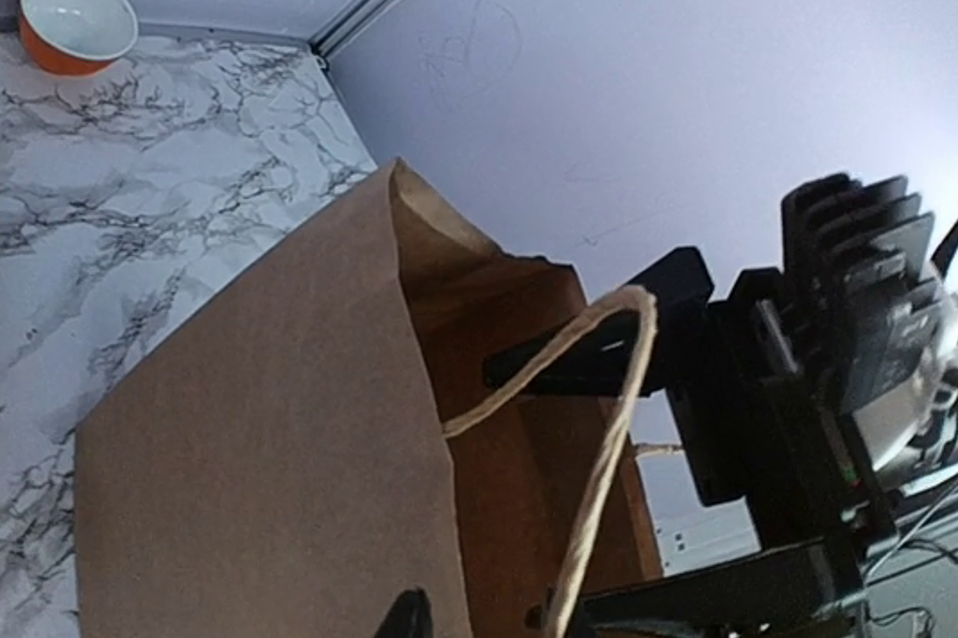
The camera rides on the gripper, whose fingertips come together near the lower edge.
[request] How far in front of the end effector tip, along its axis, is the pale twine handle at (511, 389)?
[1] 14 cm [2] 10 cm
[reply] [2] 10 cm
